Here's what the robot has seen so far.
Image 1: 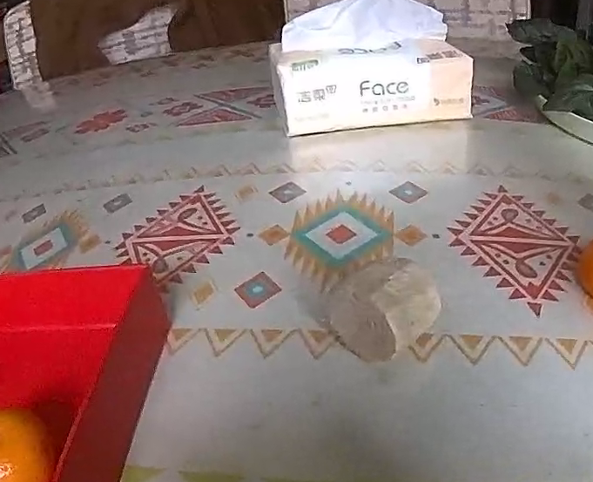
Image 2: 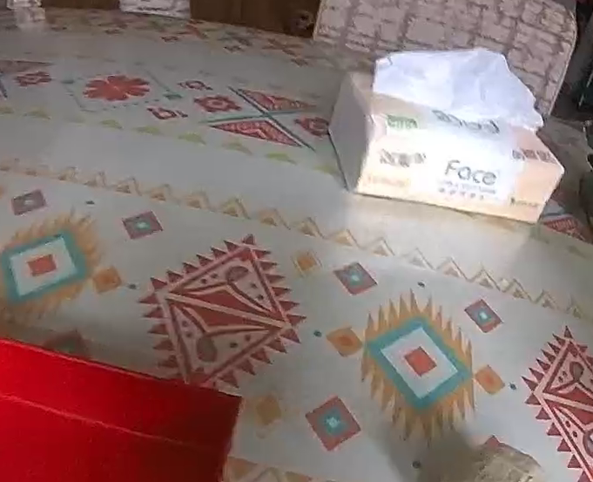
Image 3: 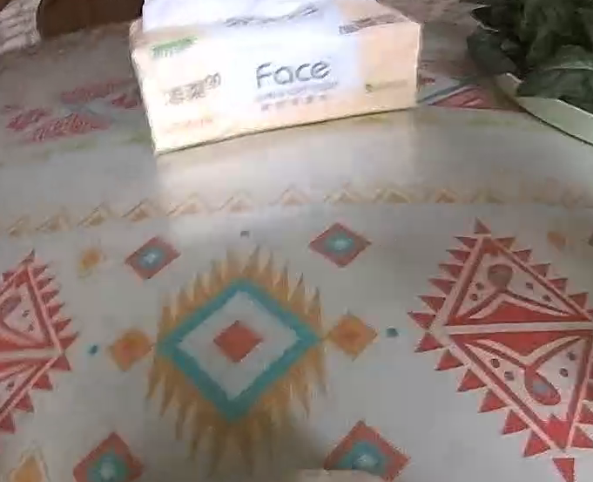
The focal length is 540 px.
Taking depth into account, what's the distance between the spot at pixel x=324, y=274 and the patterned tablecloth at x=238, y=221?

4.7 cm.

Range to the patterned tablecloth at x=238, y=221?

21.5 cm.

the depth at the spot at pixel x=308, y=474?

9.8 cm.

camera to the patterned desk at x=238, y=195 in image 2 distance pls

31.2 cm.

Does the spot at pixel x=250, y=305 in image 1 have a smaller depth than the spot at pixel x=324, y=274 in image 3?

No.

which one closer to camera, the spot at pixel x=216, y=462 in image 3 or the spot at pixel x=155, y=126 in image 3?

The spot at pixel x=216, y=462 in image 3.

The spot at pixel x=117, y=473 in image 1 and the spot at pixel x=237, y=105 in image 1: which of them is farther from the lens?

The spot at pixel x=237, y=105 in image 1.

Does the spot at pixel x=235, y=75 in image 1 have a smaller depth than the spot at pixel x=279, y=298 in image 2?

No.

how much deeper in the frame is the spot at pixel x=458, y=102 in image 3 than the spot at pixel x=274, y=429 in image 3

16.1 cm.

